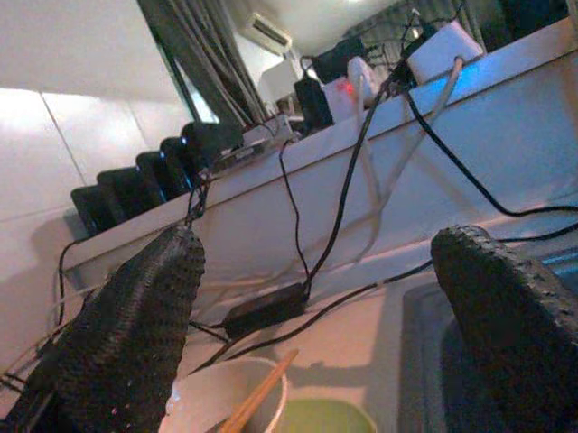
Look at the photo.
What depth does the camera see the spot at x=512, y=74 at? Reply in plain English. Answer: The distance between the lens and the spot at x=512, y=74 is 0.415 m.
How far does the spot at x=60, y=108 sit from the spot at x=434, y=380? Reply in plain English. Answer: From the spot at x=434, y=380 to the spot at x=60, y=108 it is 0.968 m.
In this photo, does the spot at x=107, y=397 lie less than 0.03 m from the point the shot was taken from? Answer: no
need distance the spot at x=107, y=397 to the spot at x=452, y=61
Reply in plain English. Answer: The Euclidean distance from the spot at x=107, y=397 to the spot at x=452, y=61 measures 0.458 m.
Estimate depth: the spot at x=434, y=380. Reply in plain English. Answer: Along the camera's viewing axis, the spot at x=434, y=380 is 0.305 m out.
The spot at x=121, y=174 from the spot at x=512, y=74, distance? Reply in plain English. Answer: The distance from the spot at x=121, y=174 to the spot at x=512, y=74 is 0.672 m.
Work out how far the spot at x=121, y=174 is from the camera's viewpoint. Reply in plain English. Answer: The estimated depth of the spot at x=121, y=174 from the camera is 0.724 m.
